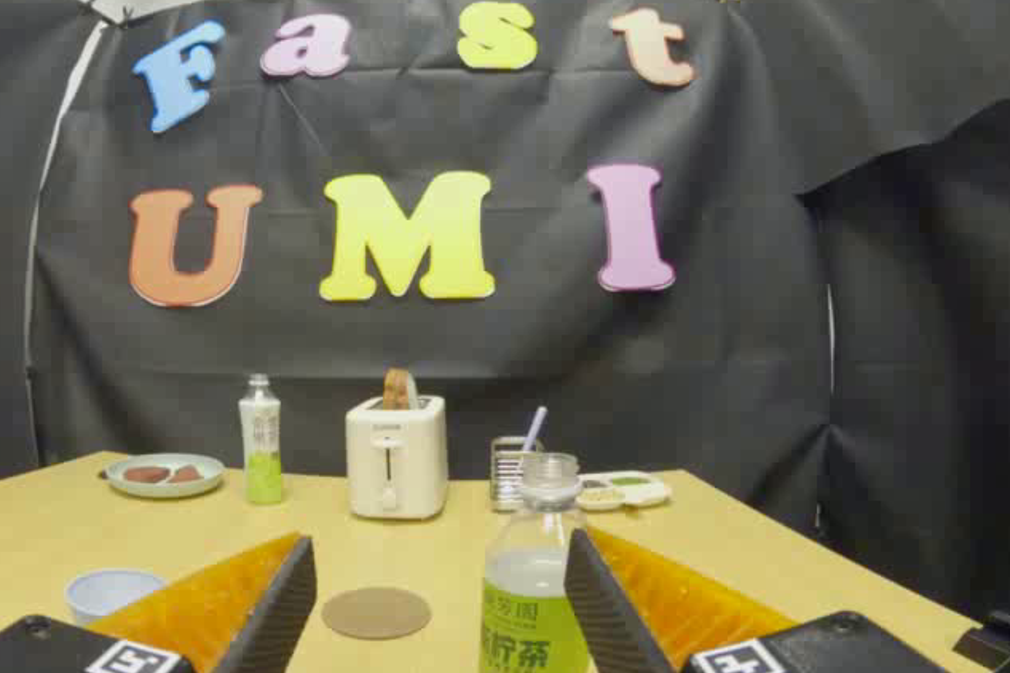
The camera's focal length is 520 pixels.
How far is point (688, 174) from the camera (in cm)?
90.9
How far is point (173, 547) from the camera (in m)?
0.468
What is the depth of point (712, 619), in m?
0.086
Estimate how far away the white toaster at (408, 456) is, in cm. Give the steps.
Real size ≈ 13.2 cm
Edge pixels: (347, 460), (446, 455)
Size in the image = sqrt((446 - 347)^2 + (460 - 455)^2) = 99 px
Depth = focal length * real size / size in the image = 520 * 13.2 / 99 = 69.3 cm
